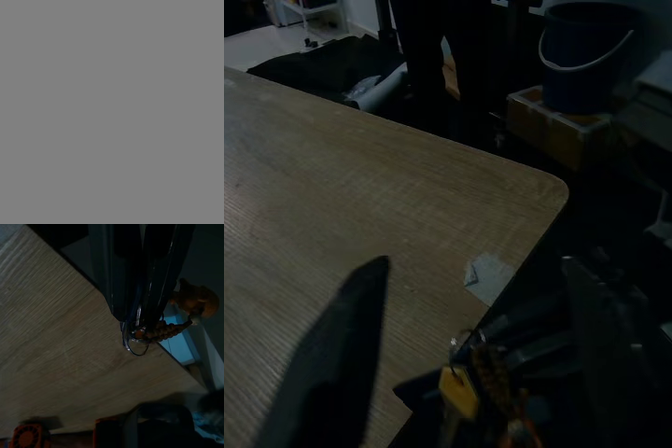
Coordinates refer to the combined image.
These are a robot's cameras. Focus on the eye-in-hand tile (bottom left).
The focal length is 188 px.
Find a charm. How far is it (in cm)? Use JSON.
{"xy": [196, 301], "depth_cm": 9.3}
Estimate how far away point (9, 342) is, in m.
0.20
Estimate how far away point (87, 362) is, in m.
0.25
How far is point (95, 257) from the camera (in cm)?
6.5
